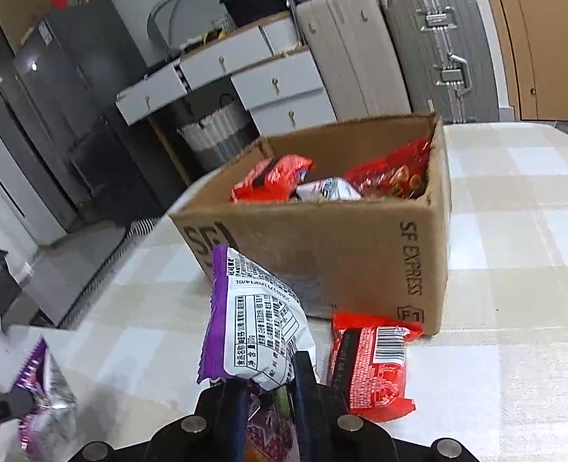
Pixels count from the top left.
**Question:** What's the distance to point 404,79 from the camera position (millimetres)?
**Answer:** 1063 mm

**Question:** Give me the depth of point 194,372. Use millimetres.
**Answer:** 249 mm

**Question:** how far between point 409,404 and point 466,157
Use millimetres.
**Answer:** 321 mm

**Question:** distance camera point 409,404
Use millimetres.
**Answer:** 157 mm

